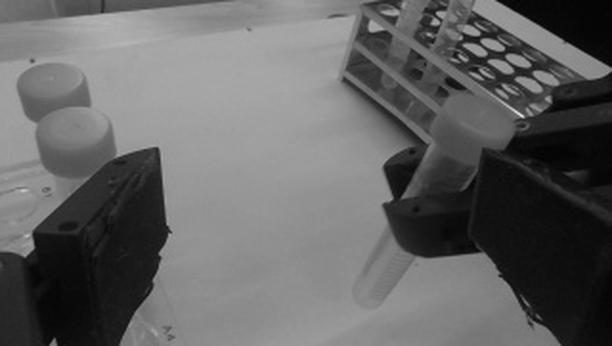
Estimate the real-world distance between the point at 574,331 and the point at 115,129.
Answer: 284 millimeters
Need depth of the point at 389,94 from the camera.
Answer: 349 millimeters
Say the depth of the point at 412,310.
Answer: 238 millimeters
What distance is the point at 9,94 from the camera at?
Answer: 285 millimeters
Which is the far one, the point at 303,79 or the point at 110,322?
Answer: The point at 303,79
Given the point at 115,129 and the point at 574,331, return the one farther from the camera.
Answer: The point at 115,129
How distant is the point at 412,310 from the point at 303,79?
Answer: 221 millimeters
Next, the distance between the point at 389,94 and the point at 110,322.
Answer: 312 millimeters
